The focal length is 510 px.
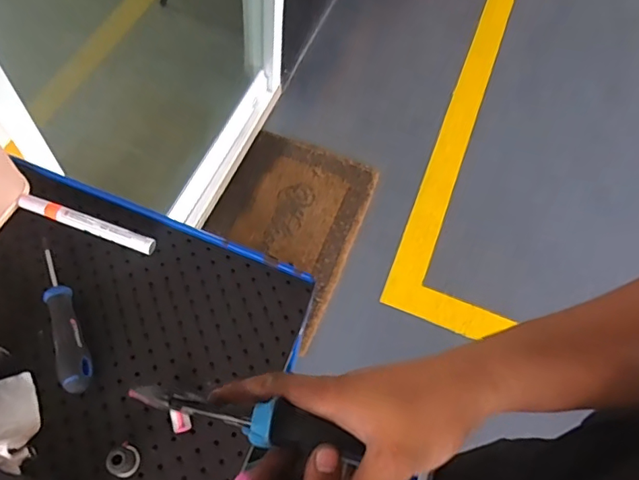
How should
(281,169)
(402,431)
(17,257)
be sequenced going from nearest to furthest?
(402,431)
(17,257)
(281,169)

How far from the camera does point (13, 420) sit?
15.88 inches

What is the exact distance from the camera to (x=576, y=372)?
0.328m

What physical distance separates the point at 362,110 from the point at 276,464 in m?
1.743

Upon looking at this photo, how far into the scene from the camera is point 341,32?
5.746ft

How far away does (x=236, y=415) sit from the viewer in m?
0.323

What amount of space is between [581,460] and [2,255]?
1.684 feet

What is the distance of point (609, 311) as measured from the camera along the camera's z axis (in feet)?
1.172

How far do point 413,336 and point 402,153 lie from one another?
85.6cm

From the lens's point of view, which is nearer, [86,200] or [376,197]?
[86,200]

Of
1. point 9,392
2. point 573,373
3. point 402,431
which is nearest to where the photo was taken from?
point 402,431

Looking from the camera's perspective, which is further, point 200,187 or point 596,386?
point 200,187

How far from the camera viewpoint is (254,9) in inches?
59.85

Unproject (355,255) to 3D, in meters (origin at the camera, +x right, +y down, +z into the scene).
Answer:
(0.107, 0.046, 1.552)

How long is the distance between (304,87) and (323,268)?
2.353 feet

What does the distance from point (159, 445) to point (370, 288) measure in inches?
44.74

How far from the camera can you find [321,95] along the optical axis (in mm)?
1865

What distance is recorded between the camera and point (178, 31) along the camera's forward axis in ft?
6.120

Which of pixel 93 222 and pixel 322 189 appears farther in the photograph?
pixel 322 189

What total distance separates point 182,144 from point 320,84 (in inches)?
21.97

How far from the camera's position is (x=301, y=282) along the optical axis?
493mm

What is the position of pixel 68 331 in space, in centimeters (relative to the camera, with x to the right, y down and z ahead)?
(-21.6, 7.8, 42.4)

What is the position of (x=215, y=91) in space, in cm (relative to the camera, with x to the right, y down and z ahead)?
(-36.9, -52.4, 176.5)
